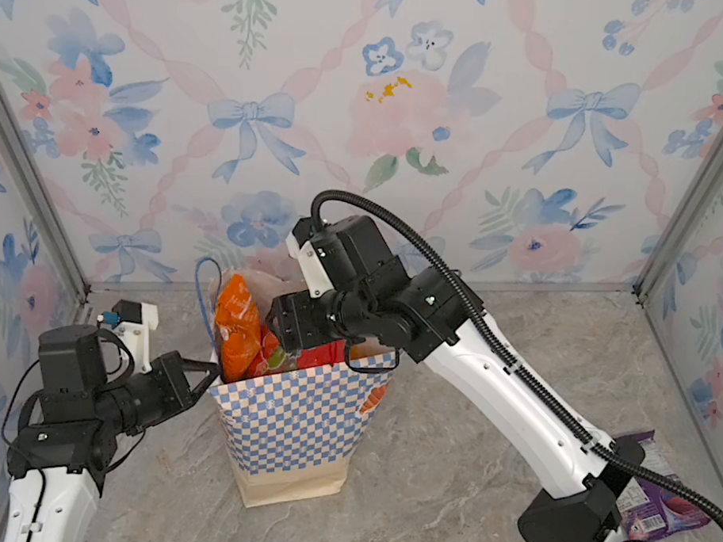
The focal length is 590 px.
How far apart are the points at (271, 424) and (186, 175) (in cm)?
53.3
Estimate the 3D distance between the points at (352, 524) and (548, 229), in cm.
68.6
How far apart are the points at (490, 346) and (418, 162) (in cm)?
61.4
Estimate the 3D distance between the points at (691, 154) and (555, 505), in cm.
81.1
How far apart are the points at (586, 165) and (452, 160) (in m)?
0.240
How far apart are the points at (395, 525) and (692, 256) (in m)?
0.770
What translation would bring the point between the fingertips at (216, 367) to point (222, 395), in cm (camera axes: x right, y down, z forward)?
1.1, 3.5, -1.8
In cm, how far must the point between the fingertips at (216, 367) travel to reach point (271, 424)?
10.6
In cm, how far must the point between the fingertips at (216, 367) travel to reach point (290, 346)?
12.3
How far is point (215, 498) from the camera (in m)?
0.938
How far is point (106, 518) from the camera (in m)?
0.919
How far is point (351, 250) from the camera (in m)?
0.570
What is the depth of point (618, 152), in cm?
103.2
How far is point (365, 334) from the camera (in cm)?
62.2
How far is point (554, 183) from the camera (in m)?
1.079
